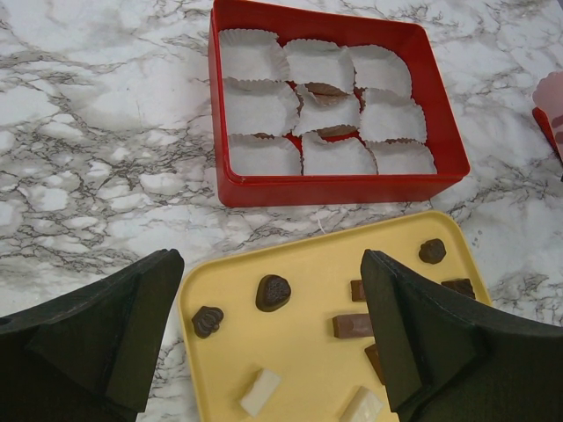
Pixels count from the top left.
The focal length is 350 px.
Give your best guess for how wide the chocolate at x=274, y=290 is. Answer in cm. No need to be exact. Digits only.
3
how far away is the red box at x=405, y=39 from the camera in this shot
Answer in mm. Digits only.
415
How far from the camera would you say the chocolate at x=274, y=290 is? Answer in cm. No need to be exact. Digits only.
30
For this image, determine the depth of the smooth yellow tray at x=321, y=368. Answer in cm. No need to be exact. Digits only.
30
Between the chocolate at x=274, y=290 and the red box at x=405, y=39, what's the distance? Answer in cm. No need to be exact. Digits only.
34
